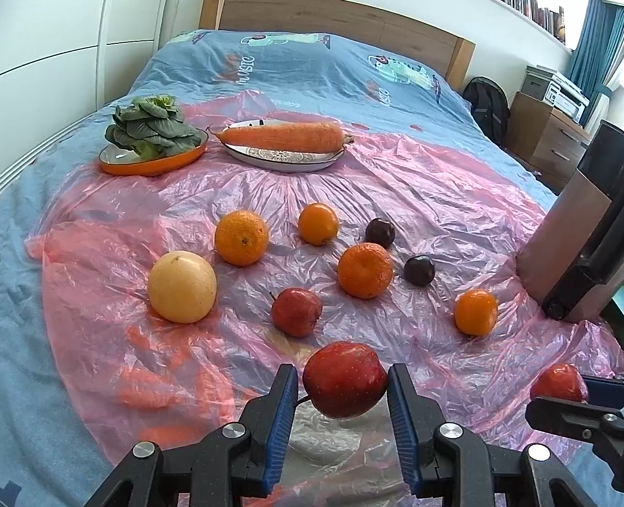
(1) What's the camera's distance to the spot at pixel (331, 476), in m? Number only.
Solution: 0.13
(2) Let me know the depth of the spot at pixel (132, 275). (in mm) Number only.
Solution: 203
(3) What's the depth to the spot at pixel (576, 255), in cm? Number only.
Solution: 24
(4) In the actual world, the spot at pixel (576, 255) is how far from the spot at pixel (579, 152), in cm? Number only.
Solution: 198
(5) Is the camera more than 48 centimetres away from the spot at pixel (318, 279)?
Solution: No.
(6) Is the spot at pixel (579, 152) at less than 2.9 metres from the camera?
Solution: Yes.
